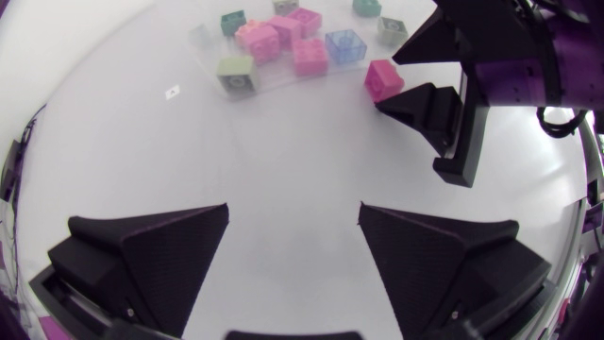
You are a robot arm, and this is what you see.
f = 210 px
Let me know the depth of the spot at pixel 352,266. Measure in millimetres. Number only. 132
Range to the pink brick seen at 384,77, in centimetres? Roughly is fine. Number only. 15
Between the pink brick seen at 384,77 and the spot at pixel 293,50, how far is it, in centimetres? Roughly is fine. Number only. 9
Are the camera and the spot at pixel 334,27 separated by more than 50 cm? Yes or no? No
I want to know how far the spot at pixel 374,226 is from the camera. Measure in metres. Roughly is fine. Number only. 0.09
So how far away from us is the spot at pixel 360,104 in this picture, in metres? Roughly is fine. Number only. 0.18
